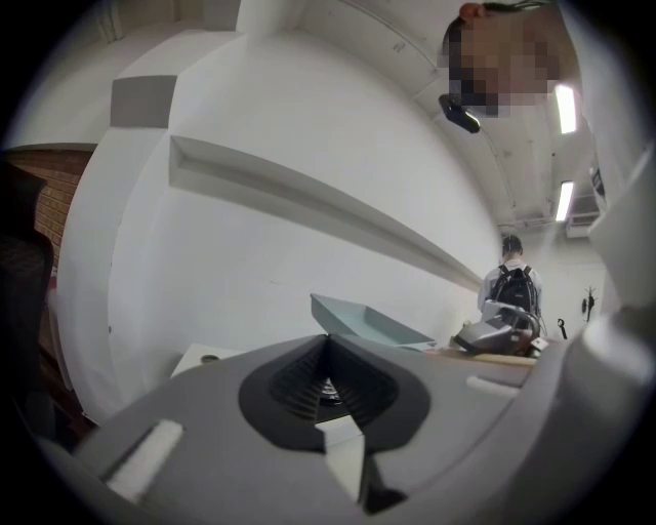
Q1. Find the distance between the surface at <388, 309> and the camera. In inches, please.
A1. The depth is 36.4 in.

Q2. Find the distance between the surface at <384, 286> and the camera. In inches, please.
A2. The depth is 35.6 in.

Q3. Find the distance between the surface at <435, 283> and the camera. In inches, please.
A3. The depth is 45.5 in.

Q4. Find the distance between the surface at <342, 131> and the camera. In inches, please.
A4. The depth is 23.7 in.

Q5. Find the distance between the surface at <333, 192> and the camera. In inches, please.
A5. The depth is 24.4 in.

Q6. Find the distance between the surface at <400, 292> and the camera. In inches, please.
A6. The depth is 38.0 in.

